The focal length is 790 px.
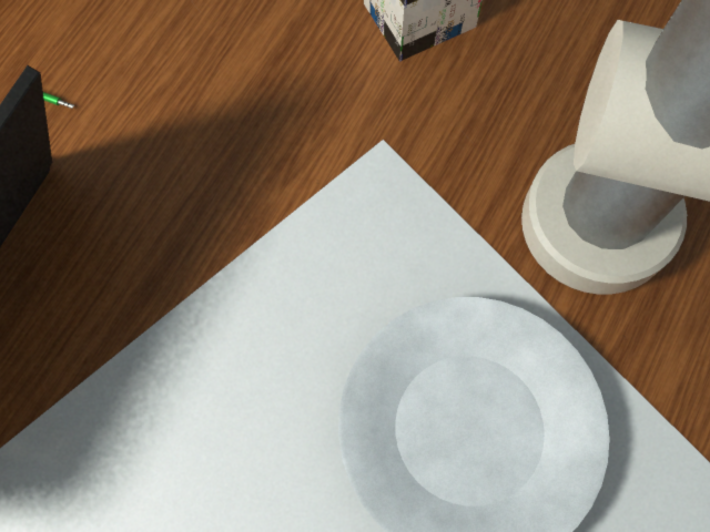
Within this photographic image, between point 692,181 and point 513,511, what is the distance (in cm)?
24.5

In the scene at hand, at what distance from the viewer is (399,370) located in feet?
1.832

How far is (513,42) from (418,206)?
0.554 feet

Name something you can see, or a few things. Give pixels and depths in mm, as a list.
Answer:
- plate (473, 422): 551 mm

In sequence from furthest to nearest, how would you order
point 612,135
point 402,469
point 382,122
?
point 382,122, point 402,469, point 612,135

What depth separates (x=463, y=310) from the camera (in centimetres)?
56.3

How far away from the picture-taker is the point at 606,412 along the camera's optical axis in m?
0.536

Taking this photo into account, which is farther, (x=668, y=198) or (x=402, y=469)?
(x=402, y=469)

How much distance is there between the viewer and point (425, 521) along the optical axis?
522 millimetres

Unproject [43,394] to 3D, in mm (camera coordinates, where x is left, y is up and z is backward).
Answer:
(225, -93, -564)

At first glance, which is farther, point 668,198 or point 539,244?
point 539,244

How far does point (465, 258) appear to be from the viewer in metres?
0.595

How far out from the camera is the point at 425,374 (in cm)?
56.2

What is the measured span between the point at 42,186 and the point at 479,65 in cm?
36.5

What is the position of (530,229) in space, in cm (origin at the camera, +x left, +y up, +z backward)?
(-12.8, 2.6, -57.7)

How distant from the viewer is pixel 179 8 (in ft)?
2.199

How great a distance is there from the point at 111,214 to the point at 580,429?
381mm

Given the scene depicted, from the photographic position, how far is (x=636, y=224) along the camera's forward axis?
516 mm
